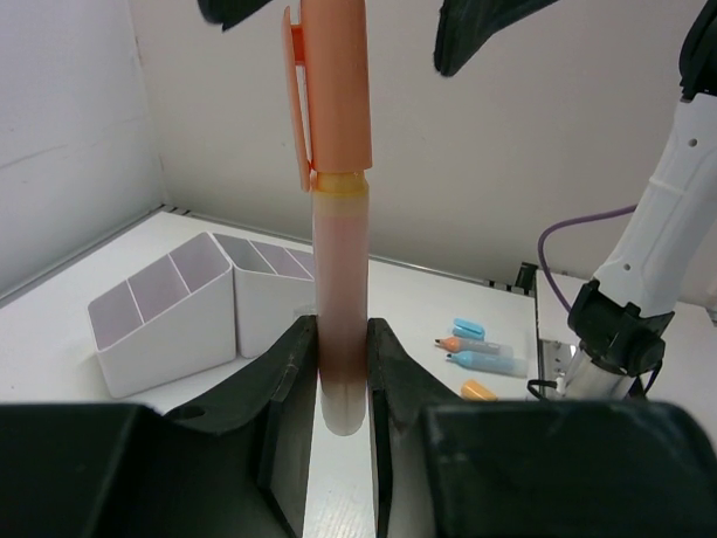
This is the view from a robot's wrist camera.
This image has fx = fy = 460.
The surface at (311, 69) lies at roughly 10.0 centimeters from the camera.
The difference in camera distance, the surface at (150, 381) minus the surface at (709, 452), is 46.5 centimeters.
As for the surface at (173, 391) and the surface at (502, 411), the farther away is the surface at (173, 391).
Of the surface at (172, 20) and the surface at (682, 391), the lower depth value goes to the surface at (682, 391).
